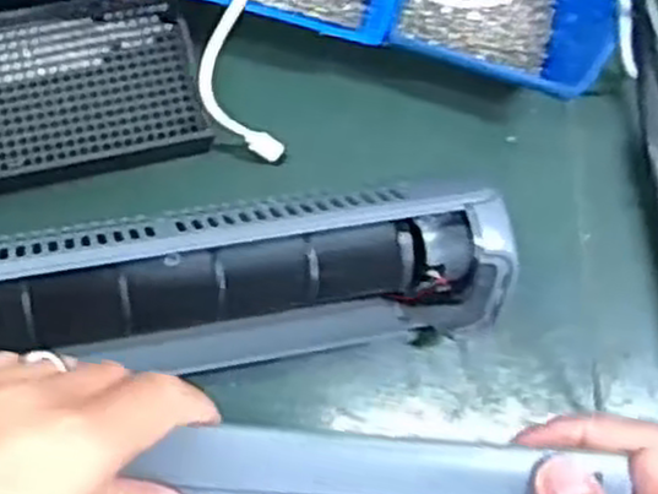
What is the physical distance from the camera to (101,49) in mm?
475

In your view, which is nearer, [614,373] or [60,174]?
[60,174]

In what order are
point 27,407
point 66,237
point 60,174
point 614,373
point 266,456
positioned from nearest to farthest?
point 27,407 < point 266,456 < point 66,237 < point 60,174 < point 614,373

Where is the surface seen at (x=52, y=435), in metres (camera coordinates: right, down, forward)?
(-0.082, 0.056, 0.261)

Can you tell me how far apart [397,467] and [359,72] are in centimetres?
25.4

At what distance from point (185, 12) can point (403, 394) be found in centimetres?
23.0

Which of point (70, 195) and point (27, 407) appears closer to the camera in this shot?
point (27, 407)

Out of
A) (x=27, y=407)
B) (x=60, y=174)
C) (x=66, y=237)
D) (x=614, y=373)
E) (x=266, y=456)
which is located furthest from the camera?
(x=614, y=373)

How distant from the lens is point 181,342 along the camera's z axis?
1.436ft

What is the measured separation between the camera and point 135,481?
31.0 centimetres

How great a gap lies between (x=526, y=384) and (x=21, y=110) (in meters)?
0.30

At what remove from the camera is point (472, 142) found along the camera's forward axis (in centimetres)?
53.2

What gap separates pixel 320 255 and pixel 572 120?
18.8 cm

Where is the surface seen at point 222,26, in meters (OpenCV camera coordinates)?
(-0.053, -0.107, 0.447)

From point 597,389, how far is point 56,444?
33.7 centimetres

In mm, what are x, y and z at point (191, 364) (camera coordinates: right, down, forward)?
(-67, 57, 436)

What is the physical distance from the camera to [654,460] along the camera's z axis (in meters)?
0.35

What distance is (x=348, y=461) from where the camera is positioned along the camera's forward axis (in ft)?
1.16

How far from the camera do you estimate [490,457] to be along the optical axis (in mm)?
355

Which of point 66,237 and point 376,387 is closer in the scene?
point 66,237

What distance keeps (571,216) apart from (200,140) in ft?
0.68

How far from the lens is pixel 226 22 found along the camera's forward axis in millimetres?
447

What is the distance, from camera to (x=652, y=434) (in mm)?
357
